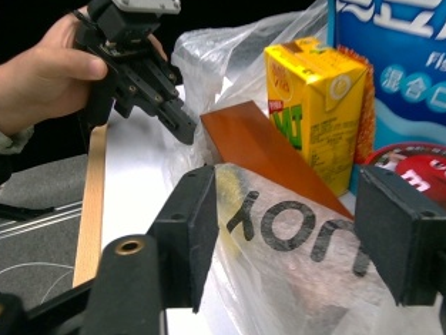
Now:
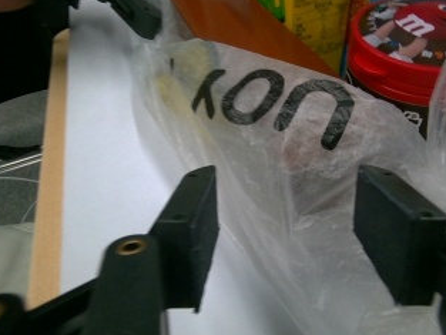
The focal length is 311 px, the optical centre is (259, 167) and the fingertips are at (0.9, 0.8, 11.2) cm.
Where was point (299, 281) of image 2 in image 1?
out of view
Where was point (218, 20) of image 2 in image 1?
[246, 150]
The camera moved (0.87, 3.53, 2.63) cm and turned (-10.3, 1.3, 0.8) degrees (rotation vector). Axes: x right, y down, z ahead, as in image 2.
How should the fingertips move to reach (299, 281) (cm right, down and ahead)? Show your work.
Match in image 1: out of view, so can't triangulate
Depth by eye ≈ 12.2 cm
Right of the camera = (x - centre x) * depth / focal length = (299 - 259) * 12.2 / 311 = 1.6 cm
Down from the camera = (y - centre y) * depth / focal length = (281 - 167) * 12.2 / 311 = 4.5 cm
Offset = (right, down, depth) - fingertips = (1.6, 4.5, 12.2) - (0.9, 0.8, 11.2) = (0.7, 3.7, 1.0) cm
Between the fingers? no
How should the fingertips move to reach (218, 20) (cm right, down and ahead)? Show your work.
Match in image 1: (246, 150)
Lens distortion: small
Corrected for the turn = (246, 150) rotated by (10.3, -1.3, -0.8) degrees = (238, 93)
Disparity in y = 93 - 20 = 73 px
Pixels from centre = 93 - 167 = -74 px
Depth = (focal length * move down - pixels from centre * move ahead) / disparity = (311 * 3.53 - (-74) * 2.63) / 73 = (1097.83 - (-194.62)) / 73 = 1292.45 / 73 = 17.7 cm
Right of the camera = (x - centre x) * depth / focal length = (218 - 259) * 17.7 / 311 = -2.3 cm
Down from the camera = (y - centre y) * depth / focal length = (20 - 167) * 17.7 / 311 = -8.4 cm
Offset = (right, down, depth) - fingertips = (-2.3, -8.4, 17.7) - (0.9, 0.8, 11.2) = (-3.2, -9.2, 6.5) cm
Between the fingers? no
